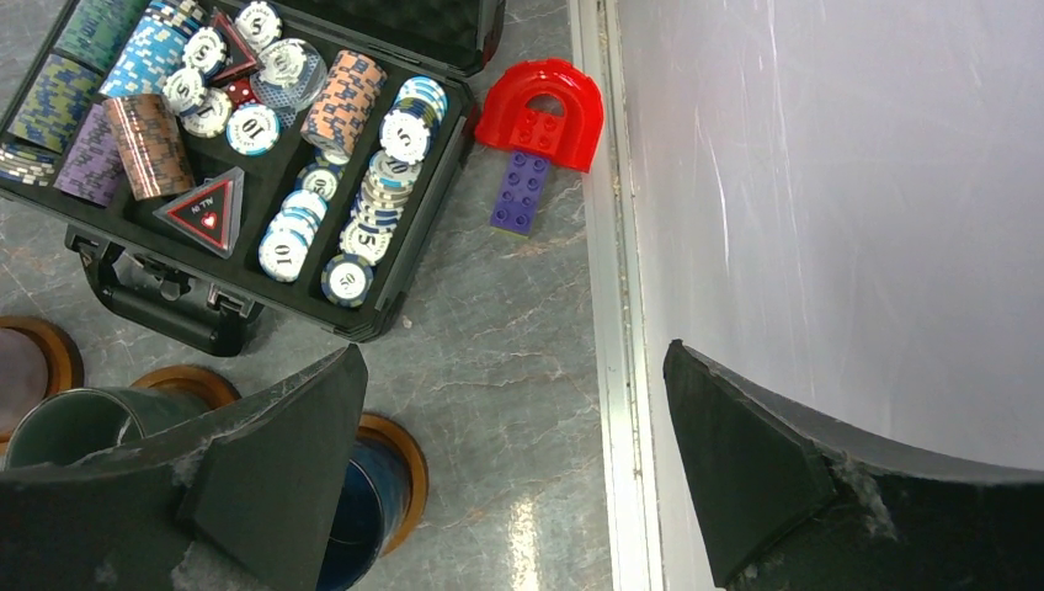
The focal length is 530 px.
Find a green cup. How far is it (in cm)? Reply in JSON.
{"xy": [92, 419], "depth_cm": 36.7}
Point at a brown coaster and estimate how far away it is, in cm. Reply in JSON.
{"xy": [378, 430], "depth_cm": 40.6}
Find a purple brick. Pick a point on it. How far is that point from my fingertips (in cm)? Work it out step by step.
Where the fingertips would meet: pixel (513, 357), depth ≈ 15.0 cm
Purple brick: pixel (516, 206), depth ≈ 41.9 cm
Forward = object depth - fingertip depth = 41.9 - 15.0 = 26.9 cm
Right of the fingertips ≈ -0.1 cm
Down from the fingertips ≈ -8.8 cm
Total distance = sqrt(forward^2 + right^2 + down^2) = sqrt(26.9^2 + (-0.1)^2 + (-8.8)^2) = 28.3 cm
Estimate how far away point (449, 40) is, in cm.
39.3
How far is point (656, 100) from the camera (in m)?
0.39
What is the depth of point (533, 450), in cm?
41.2
